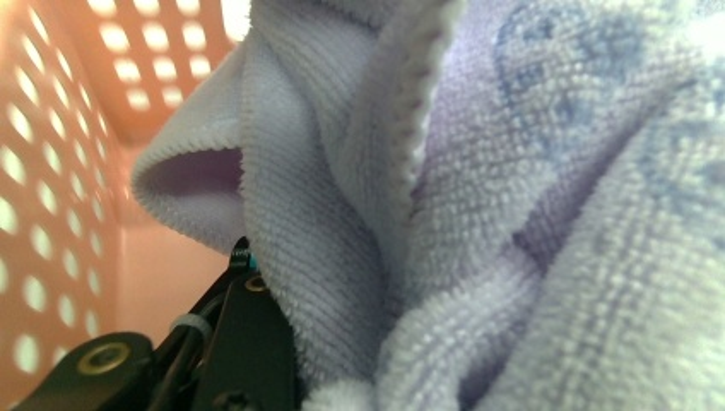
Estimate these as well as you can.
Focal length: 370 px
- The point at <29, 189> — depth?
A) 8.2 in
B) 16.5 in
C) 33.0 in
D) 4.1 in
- D)
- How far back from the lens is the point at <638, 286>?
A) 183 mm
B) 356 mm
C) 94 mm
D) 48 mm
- D)
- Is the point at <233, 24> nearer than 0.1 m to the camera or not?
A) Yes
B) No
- B)
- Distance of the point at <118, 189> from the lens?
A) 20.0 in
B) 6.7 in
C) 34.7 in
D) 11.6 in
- B)
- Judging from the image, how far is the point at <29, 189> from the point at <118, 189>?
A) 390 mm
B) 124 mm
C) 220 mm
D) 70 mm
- D)
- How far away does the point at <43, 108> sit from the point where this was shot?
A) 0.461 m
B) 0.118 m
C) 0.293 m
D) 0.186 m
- B)
